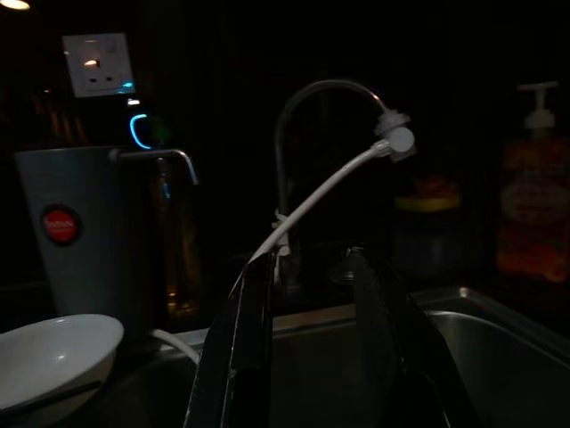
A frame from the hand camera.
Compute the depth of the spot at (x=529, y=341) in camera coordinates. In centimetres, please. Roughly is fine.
44 cm
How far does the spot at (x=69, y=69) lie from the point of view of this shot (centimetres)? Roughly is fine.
51 cm
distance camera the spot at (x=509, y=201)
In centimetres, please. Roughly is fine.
53 cm
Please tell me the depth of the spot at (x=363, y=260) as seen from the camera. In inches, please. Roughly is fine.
4 in
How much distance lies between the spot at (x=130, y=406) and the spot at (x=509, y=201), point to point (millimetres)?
575 mm
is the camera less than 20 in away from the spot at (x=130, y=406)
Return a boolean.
True
